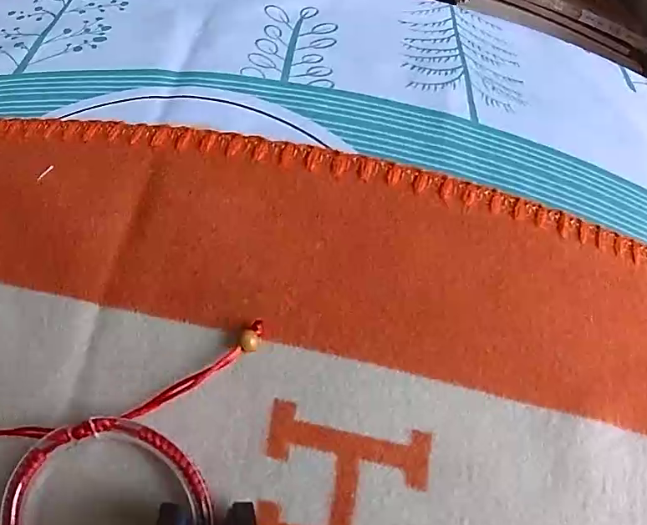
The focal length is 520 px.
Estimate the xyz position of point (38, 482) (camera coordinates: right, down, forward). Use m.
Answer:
(-0.076, 0.058, 0.113)

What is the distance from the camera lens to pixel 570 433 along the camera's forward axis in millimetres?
141

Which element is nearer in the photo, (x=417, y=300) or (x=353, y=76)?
(x=417, y=300)

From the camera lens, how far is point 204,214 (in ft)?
0.540

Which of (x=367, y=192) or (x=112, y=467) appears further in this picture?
(x=367, y=192)

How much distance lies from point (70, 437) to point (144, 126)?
0.389 ft

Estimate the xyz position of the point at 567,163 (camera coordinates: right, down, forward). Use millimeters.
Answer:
(107, -48, 204)

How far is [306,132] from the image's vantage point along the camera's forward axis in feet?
0.625

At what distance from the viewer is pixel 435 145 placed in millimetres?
195

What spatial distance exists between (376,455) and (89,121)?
0.527 feet

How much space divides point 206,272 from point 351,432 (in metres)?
0.064

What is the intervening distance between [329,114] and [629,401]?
0.150 meters

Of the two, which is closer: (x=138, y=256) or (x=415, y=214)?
(x=138, y=256)

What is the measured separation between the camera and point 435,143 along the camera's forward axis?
0.196 m

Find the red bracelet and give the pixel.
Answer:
(28, 473)

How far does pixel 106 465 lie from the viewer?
11.9cm

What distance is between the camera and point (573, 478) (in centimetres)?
13.3

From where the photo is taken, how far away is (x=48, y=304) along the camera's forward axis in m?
0.142
